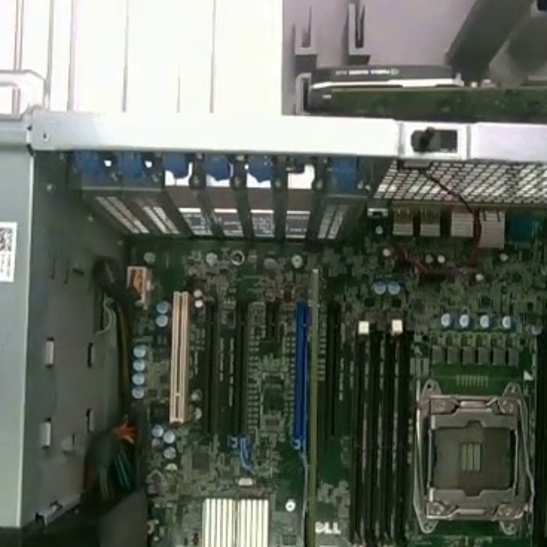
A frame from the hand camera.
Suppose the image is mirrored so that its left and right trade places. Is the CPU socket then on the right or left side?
left

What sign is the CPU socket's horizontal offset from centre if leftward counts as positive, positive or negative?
negative

